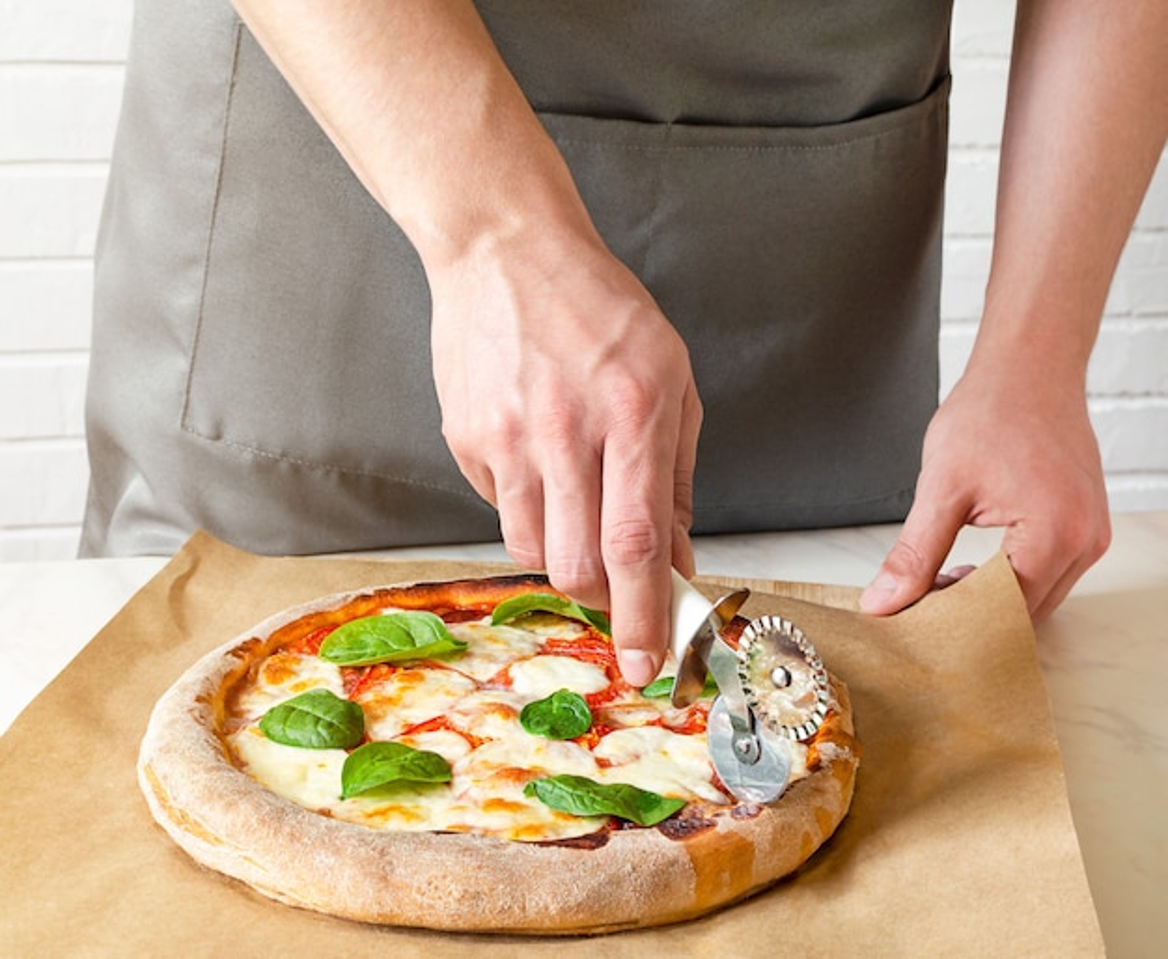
> From the camera, how far is the pizza cutter?
[A] 1.596 m [B] 0.927 m
B
> how far apart the pizza cutter at (x=747, y=689) and the pizza at (x=469, y=771)
[A] 0.061 m [B] 0.123 m
B
> Compute the norm of the vector from pixel (x=1015, y=825) to the baked pizza crust at (x=469, y=862).
[A] 0.339 m [B] 0.228 m [C] 0.103 m [D] 0.153 m
B
> Need depth of pixel (x=379, y=821) from the camera.
[A] 0.915 m [B] 0.465 m [C] 0.236 m
A
> Depth to the baked pizza crust, please.
[A] 2.380 m [B] 0.871 m [C] 1.440 m [D] 0.527 m
B
> Between pixel (x=379, y=821) and pixel (x=241, y=711), what's the distance?
[A] 0.126 m [B] 0.202 m
A
> i need the depth for the pizza
[A] 0.958 m [B] 1.372 m [C] 0.669 m
A
> Does the gap between the lens and pixel (x=1015, y=825) exceed 2 m?
[A] Yes [B] No
B
